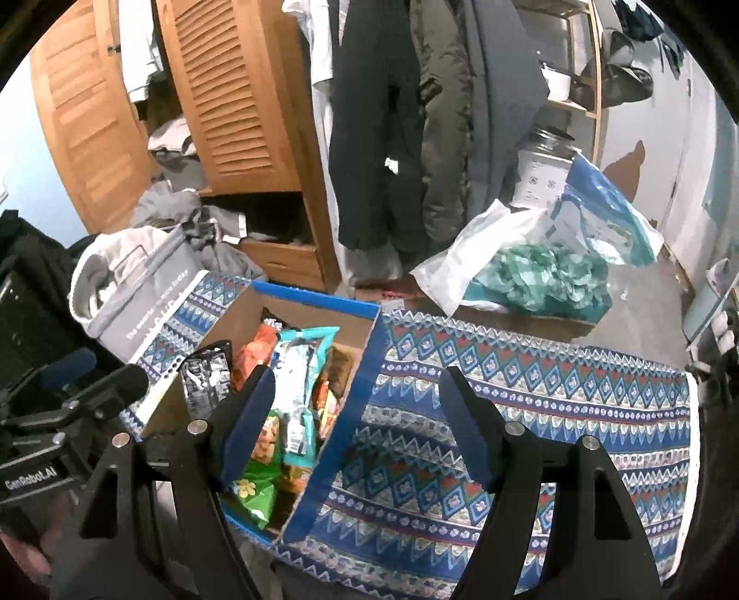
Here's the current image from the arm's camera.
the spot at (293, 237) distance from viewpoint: 104.6 cm
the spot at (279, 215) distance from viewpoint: 111.4 cm
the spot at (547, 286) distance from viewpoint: 43.5 cm
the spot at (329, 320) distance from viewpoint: 41.8 cm
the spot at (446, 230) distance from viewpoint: 55.3 cm
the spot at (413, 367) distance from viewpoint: 39.4 cm
